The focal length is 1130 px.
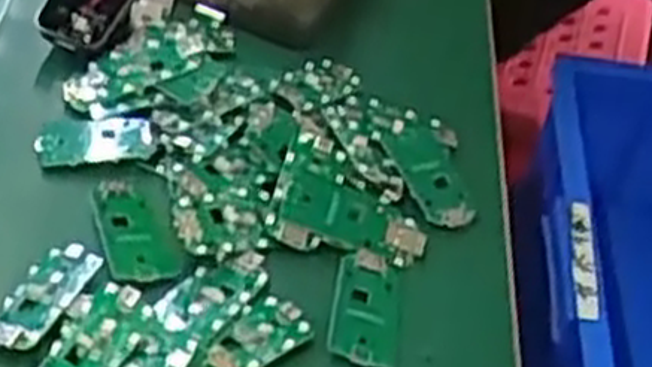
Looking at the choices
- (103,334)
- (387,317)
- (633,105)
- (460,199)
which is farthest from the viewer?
(633,105)

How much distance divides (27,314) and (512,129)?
0.655 m

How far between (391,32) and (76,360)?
48.0cm

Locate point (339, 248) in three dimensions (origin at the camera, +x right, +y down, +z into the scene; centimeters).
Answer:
(0.6, 3.2, 56.7)

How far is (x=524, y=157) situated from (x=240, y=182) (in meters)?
0.538

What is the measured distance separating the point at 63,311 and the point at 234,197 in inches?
4.19

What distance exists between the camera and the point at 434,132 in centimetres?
63.4

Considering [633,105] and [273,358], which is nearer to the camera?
[273,358]

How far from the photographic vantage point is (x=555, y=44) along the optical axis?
117.8 cm

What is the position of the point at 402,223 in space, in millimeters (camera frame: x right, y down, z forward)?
(38, 20, 581)

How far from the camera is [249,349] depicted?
512 mm

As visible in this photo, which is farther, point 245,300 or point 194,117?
point 194,117

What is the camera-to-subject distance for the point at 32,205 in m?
0.563

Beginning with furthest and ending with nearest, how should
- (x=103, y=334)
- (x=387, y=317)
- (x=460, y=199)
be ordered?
(x=460, y=199) > (x=387, y=317) > (x=103, y=334)

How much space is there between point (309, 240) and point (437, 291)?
0.066 metres

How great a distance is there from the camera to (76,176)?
568 millimetres

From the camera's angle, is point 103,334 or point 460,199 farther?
point 460,199

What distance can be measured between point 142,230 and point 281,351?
91mm

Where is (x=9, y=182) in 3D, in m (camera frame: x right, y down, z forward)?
(-0.163, 0.000, 0.574)

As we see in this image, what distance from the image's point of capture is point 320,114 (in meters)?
0.619

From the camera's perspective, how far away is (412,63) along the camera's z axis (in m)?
0.926

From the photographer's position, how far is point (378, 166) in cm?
59.7

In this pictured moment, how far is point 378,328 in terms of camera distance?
21.17 inches
